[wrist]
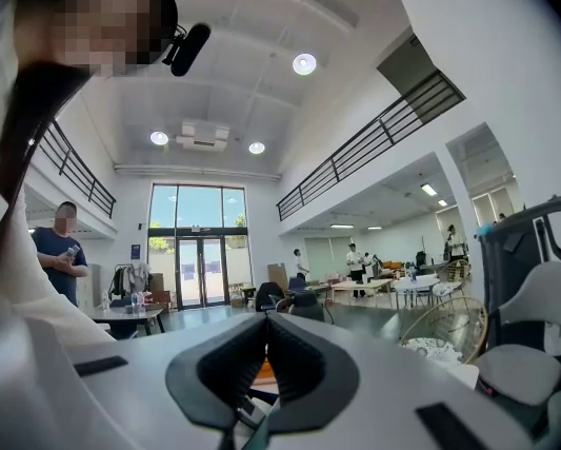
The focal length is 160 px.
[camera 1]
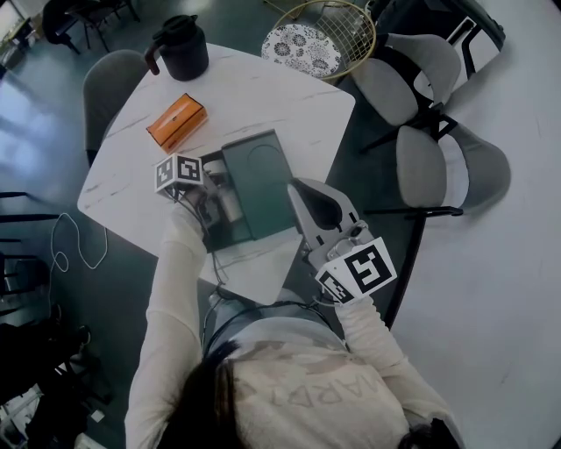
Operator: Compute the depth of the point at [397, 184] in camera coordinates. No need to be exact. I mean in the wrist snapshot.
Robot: Approx. 2.9 meters.
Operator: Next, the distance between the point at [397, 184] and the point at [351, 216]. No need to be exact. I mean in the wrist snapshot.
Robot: Approx. 2.0 meters.
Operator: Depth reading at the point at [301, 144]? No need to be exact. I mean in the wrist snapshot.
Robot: Approx. 4.8 meters.
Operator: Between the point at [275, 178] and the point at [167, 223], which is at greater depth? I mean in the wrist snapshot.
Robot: The point at [275, 178].
